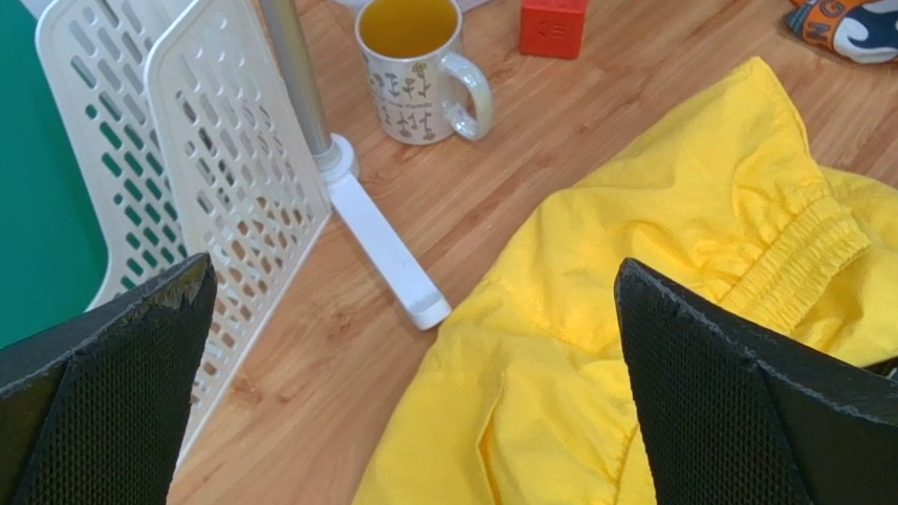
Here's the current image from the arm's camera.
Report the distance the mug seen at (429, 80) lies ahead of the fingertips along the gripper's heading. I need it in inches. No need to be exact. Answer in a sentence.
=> The mug seen at (429, 80) lies ahead of the gripper tips, along the gripper axis, by 13 inches.
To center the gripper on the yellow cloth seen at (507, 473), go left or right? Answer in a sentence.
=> With respect to the fingers, the yellow cloth is located on the right.
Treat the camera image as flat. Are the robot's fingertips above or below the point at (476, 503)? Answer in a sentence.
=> The robot's fingertips appear above the point at (476, 503) in the camera image.
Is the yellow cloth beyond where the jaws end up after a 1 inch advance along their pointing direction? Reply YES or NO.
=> YES
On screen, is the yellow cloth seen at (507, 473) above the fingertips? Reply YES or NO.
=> NO.
